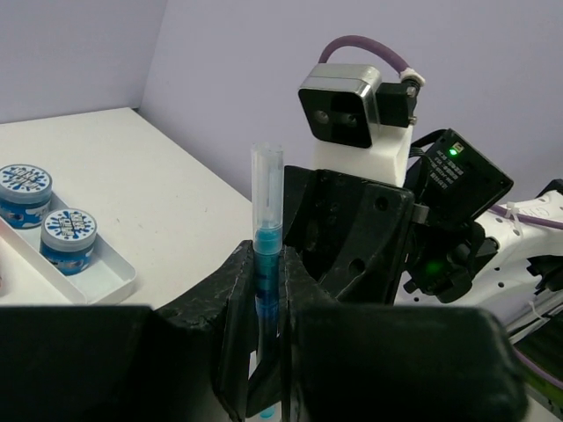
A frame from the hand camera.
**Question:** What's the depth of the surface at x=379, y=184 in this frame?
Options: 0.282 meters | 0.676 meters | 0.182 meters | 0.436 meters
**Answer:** 0.182 meters

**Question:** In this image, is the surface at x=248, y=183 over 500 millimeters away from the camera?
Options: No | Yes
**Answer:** Yes

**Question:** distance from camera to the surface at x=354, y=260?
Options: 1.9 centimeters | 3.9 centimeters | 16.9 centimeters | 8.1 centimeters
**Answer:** 16.9 centimeters

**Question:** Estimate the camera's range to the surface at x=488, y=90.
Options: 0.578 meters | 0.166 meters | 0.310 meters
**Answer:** 0.578 meters

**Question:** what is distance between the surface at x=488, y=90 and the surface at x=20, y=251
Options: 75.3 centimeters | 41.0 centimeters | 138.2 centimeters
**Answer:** 75.3 centimeters

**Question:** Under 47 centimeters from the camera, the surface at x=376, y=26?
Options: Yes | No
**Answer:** No

